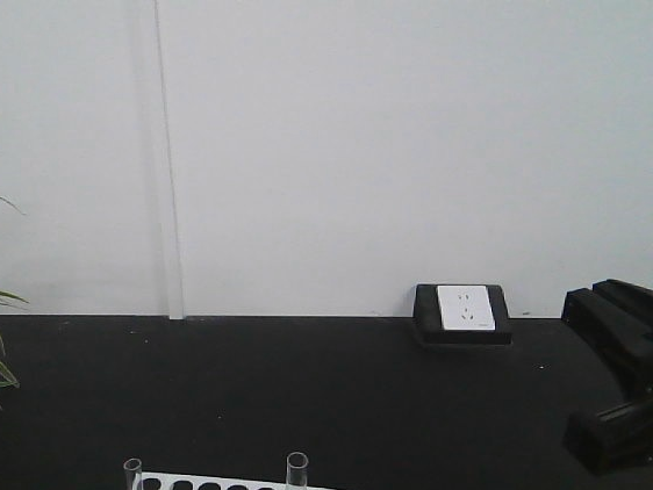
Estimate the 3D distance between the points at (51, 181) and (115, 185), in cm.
11.2
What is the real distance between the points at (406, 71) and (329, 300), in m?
0.405
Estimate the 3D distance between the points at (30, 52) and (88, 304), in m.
0.435
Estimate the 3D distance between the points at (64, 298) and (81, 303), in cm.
3.3
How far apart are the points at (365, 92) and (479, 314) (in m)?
0.414
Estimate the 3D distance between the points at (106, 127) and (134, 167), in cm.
7.6
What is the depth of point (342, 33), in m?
0.850
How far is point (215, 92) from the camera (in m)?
0.891
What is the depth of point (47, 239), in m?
1.009
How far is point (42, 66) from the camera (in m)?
0.882
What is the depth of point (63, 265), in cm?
102.6
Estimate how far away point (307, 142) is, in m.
0.917
